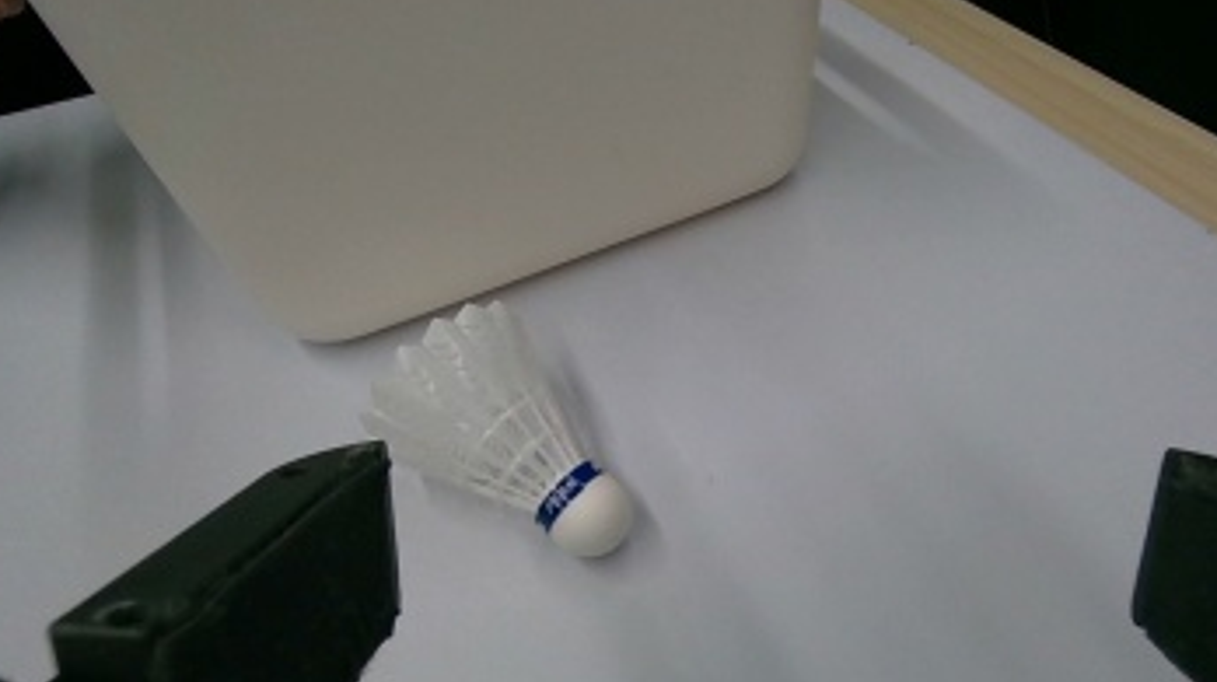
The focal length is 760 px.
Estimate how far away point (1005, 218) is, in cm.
32.3
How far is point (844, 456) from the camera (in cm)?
25.5
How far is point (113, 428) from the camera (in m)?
0.285
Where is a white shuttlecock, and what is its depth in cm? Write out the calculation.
Location: (505, 431)
Endpoints: (421, 341), (550, 537)
Span in pixels = √((550 - 421)² + (537 - 341)²) = 235 px
Actual span ≈ 7.0 cm
Distance = focal length · actual span / span in pixels = 760 · 7.0 / 235 = 22.6 cm
